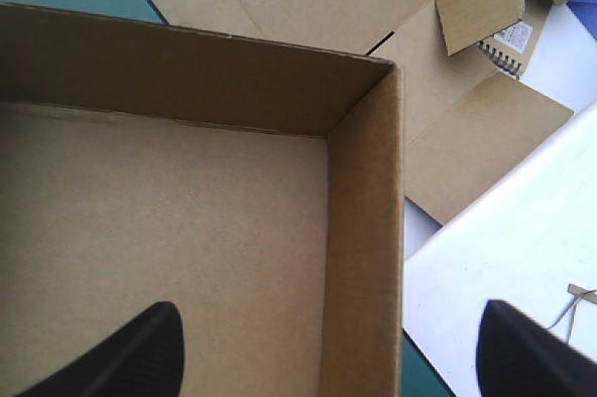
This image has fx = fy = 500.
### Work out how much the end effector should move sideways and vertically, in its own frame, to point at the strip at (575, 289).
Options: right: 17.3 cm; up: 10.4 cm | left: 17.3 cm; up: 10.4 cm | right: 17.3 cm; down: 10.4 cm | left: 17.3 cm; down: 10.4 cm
right: 17.3 cm; down: 10.4 cm

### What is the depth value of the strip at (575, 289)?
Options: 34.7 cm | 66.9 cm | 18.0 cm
34.7 cm

